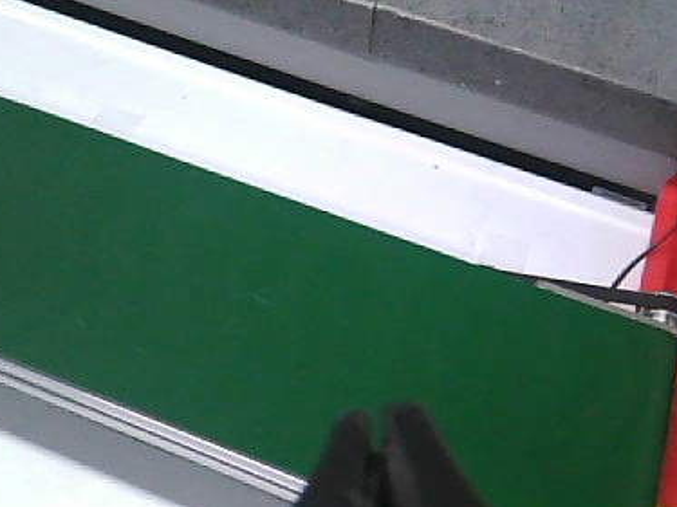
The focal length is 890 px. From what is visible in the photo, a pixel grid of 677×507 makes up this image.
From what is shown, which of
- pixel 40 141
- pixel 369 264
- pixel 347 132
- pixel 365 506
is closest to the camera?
pixel 365 506

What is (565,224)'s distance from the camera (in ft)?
1.92

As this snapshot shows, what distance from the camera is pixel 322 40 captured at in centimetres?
59.8

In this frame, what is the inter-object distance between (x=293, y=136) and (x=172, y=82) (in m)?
0.10

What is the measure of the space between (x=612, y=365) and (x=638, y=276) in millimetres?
142

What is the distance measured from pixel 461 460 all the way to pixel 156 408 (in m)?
0.13

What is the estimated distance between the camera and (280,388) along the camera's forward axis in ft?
1.32

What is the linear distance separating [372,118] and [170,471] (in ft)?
0.99

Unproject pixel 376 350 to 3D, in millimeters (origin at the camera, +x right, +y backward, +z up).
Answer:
(18, -421, -46)

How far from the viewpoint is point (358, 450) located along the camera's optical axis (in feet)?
0.33

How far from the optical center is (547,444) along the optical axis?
0.40 metres

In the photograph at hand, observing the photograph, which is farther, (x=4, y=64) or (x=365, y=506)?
(x=4, y=64)

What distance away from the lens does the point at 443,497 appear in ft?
0.29

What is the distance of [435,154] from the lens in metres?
0.62

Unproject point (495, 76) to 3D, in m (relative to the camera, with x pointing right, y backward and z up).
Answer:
(0.101, -0.566, 0.114)

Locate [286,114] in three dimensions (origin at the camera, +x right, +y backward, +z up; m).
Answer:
(-0.037, -0.633, 0.099)

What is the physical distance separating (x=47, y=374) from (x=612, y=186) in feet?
1.29

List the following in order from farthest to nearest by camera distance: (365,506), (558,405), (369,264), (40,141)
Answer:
(40,141)
(369,264)
(558,405)
(365,506)

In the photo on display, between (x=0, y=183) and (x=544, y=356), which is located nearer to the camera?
(x=544, y=356)

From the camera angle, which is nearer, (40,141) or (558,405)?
(558,405)

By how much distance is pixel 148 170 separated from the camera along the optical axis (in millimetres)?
484

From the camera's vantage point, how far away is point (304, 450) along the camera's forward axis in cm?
38.4

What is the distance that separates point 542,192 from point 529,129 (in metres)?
0.04
